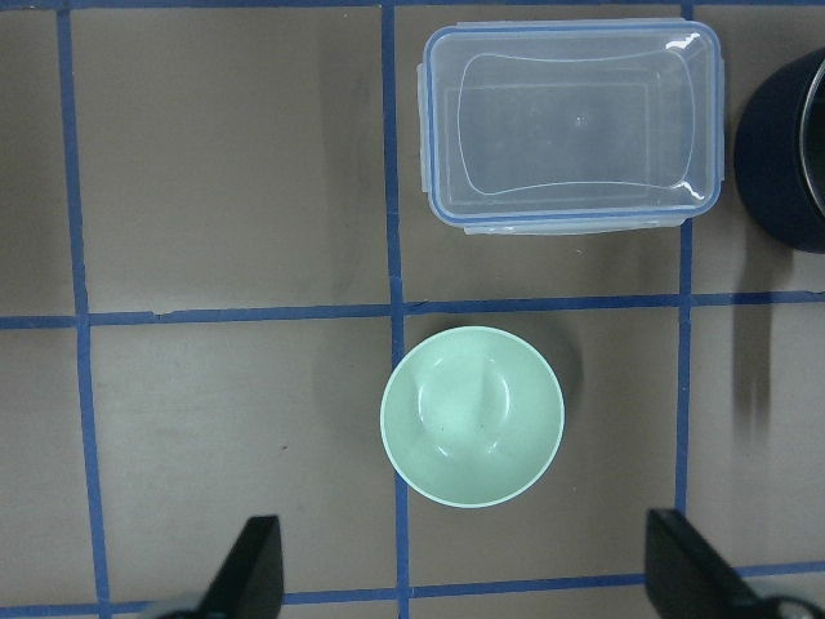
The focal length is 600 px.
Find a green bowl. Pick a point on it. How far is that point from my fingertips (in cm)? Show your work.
Where the fingertips would meet: at (459, 525), depth ≈ 16.0 cm
Green bowl: at (471, 405), depth ≈ 48.0 cm
Ahead = object depth − fingertip depth = 48.0 − 16.0 = 32.0 cm
Right of the fingertips ≈ 3.3 cm
Down from the fingertips ≈ 1.9 cm
Distance = √(ahead² + right² + down²) = √(32.0² + 3.3² + 1.9²) = 32.2 cm
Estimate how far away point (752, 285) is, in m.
0.49
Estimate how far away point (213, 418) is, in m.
0.48
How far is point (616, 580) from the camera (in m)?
0.51
